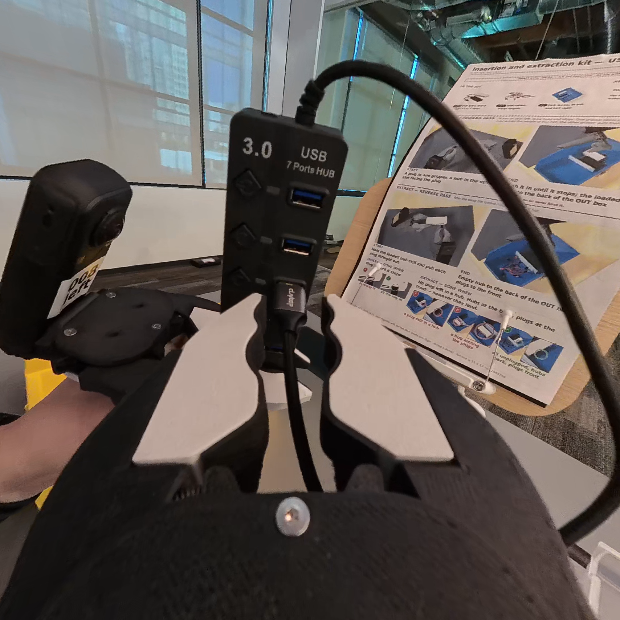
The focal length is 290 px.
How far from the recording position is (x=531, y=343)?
0.337m

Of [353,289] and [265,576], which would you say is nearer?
[265,576]

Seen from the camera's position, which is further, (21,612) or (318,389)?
(318,389)

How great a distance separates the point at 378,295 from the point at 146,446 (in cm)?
41.0

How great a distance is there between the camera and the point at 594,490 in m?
0.410

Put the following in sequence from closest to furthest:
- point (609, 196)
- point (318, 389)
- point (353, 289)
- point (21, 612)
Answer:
point (21, 612) → point (609, 196) → point (353, 289) → point (318, 389)

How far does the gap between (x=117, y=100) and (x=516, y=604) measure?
313.4 centimetres

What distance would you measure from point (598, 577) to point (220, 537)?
363 mm

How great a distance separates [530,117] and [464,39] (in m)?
5.134

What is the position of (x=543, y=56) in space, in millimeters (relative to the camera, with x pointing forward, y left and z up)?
(4750, -3587, 3919)

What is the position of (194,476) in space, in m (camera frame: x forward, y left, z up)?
(0.062, 0.025, -0.036)

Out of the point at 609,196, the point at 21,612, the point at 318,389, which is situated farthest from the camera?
the point at 318,389

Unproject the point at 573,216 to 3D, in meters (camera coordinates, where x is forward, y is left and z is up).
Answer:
(0.330, -0.281, 0.100)

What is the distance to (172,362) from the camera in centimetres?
8.7

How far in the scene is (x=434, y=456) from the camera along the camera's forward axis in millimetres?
65

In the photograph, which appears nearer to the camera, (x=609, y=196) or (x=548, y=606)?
(x=548, y=606)

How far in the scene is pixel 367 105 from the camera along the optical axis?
432.9 centimetres

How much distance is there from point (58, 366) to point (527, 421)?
2.013m

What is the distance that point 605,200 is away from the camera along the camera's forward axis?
31.9 centimetres

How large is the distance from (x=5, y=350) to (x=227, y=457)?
17.9cm

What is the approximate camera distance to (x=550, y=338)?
12.97 inches

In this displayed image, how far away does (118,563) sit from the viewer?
0.141 ft

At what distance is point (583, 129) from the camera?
0.354 m
